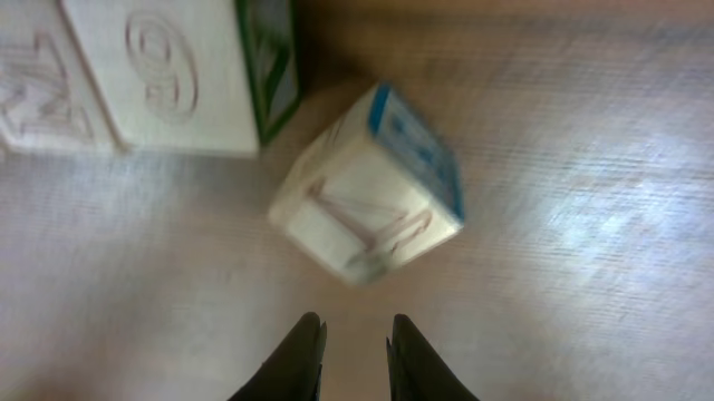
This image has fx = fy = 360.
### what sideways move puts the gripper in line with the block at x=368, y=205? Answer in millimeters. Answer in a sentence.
The left-right offset of the block at x=368, y=205 with respect to the end effector is 3 mm right.

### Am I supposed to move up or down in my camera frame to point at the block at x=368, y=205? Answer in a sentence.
In the camera picture, the jaws need to travel toward the block at x=368, y=205 by going up.

